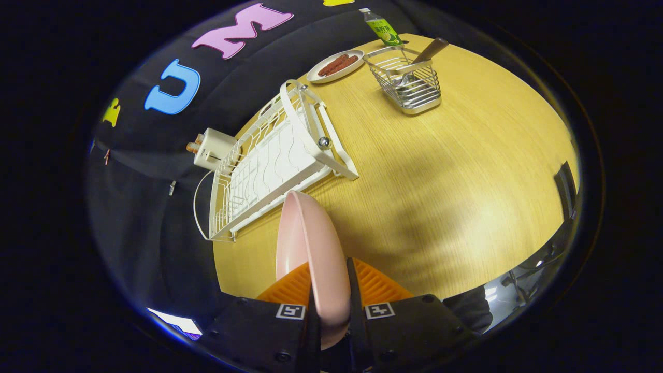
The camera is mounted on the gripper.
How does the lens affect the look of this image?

The fisheye lens makes the scene look curved, with dark areas around the edges.

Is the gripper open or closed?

Closed on an object

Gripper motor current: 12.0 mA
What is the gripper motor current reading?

The gripper motor current is 12.0 mA.

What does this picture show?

A gripper with orange fingers holds a pink dish near a white dish rack on a wooden table, with a wire basket, a plate and a bottle further back.

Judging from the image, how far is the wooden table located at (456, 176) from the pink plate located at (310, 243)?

18.0 cm.

